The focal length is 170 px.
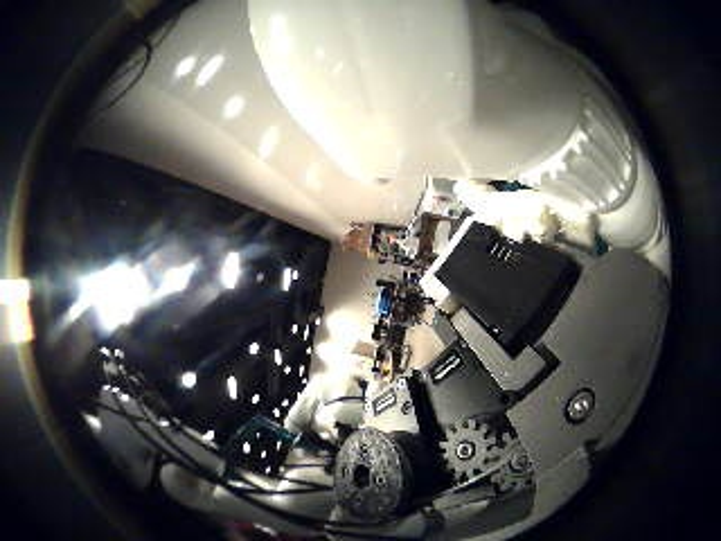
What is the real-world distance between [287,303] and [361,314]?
7.910 ft

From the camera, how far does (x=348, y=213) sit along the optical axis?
7.452 feet

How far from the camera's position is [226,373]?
8.775ft

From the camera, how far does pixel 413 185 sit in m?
1.242

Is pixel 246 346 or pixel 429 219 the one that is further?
pixel 246 346

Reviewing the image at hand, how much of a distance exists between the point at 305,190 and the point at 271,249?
8.490ft

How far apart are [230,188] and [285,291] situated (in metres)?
3.049

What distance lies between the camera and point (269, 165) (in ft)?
4.190

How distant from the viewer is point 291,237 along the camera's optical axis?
4.446 m

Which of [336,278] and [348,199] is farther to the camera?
[336,278]

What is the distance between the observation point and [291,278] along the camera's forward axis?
458.7 cm

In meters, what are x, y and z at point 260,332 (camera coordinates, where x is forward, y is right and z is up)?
(3.680, -2.450, -1.610)

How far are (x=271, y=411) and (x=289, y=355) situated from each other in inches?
81.84

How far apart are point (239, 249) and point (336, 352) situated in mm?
4540

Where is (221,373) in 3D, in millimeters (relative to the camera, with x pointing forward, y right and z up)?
(2560, -2911, -2240)

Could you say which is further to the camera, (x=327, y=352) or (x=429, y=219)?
(x=327, y=352)

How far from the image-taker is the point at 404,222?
210.3 cm

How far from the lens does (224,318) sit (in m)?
2.732

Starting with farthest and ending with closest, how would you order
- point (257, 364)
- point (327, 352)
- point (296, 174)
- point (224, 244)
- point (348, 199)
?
point (327, 352) → point (257, 364) → point (224, 244) → point (348, 199) → point (296, 174)

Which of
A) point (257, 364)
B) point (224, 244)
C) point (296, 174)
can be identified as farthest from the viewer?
point (257, 364)

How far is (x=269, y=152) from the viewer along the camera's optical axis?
1.065 meters

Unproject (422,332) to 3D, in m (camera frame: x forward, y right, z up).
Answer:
(3.548, 1.418, -1.462)

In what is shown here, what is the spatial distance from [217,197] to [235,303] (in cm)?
210.9
